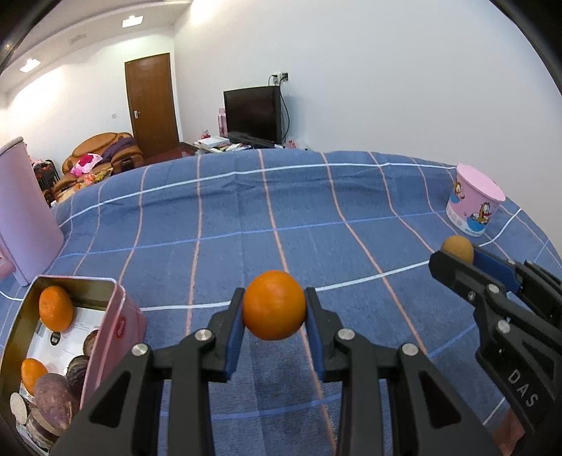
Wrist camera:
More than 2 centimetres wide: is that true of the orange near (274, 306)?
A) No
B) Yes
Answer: B
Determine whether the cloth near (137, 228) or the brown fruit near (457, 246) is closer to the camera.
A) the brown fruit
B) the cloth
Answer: A
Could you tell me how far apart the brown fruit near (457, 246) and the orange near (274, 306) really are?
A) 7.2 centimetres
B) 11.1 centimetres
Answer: B
